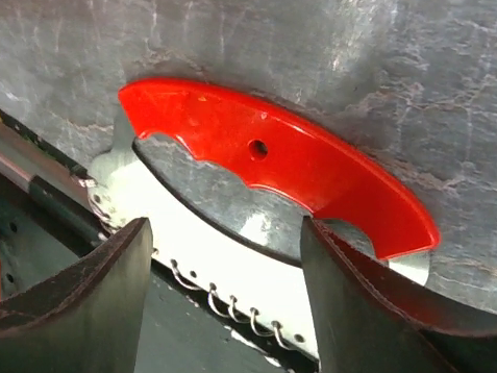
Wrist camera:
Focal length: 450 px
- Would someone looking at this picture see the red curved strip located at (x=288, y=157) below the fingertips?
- No.
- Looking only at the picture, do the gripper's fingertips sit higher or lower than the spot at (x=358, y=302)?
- In the picture, the gripper's fingertips appear higher than the spot at (x=358, y=302).
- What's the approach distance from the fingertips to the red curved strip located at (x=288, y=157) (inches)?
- 0.6in or so.
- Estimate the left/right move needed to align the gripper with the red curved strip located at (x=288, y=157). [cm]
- 2.0cm to the right, roughly.
